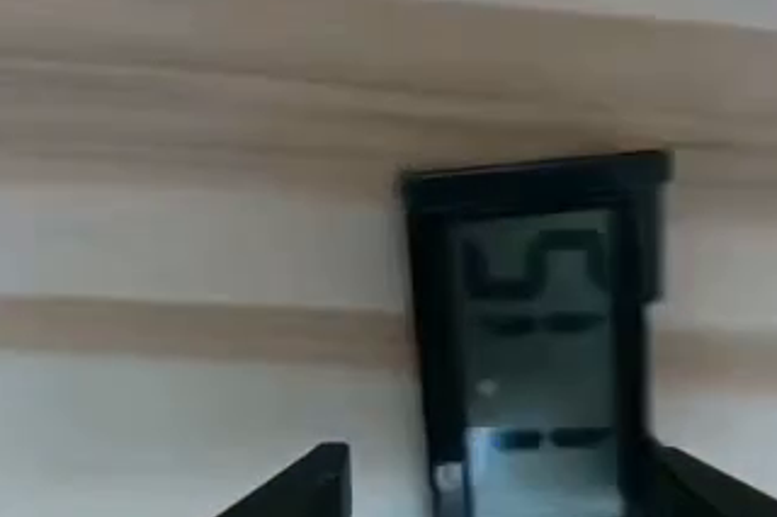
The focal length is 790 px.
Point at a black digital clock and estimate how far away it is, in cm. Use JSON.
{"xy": [532, 234], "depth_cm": 10.9}
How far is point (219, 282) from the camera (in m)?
0.114
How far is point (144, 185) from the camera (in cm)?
11.0
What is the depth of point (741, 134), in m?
0.116
